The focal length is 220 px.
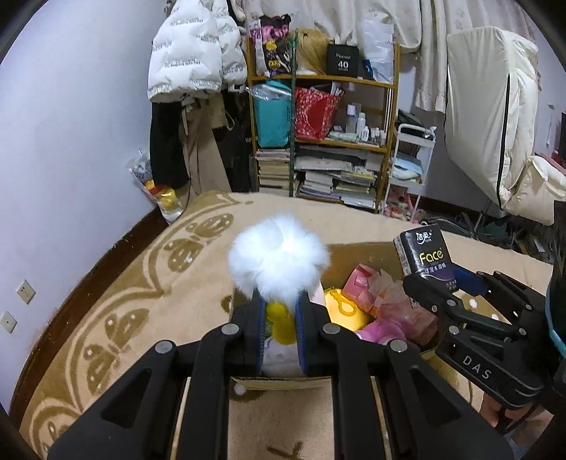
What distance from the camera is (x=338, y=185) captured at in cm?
114.0

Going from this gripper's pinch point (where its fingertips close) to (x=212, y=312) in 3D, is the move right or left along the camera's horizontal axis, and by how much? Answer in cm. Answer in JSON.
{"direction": "left", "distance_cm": 10.1}

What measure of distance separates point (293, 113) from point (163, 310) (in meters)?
0.927

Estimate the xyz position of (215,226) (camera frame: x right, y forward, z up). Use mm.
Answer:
(-148, 487, 10)

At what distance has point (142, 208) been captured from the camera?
43.19 inches

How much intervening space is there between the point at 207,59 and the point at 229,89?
0.237 metres

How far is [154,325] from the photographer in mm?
275

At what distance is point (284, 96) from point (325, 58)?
29.2cm

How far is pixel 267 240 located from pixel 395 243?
11.8cm

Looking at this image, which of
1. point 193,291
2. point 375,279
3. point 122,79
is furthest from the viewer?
point 122,79

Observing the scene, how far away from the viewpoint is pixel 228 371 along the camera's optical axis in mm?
63

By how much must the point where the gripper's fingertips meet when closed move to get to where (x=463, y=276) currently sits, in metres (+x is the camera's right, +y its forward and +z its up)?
(0.161, 0.006, -0.005)

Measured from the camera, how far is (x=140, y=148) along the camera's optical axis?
95.1 cm

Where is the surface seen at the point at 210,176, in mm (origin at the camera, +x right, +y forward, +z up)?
(-369, 1100, 290)

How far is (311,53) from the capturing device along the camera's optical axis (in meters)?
0.748

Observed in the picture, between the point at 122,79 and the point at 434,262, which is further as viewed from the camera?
the point at 122,79

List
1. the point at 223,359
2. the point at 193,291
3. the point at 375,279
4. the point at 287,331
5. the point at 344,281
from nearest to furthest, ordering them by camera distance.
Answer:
the point at 223,359, the point at 287,331, the point at 375,279, the point at 344,281, the point at 193,291

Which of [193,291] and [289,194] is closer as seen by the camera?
[193,291]

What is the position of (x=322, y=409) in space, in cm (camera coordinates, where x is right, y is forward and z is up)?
(5.1, 19.6, -21.6)

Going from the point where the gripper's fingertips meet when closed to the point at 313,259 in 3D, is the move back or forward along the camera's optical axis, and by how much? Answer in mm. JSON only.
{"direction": "back", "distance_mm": 22}

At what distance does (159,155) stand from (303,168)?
0.734 metres

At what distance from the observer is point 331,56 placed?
729mm

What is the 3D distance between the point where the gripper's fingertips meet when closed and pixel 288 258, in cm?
3.0

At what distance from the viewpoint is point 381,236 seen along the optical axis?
0.441 metres

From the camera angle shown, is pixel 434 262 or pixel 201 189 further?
pixel 201 189

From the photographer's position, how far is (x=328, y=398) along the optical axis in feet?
0.679

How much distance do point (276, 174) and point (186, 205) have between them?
51.9 cm
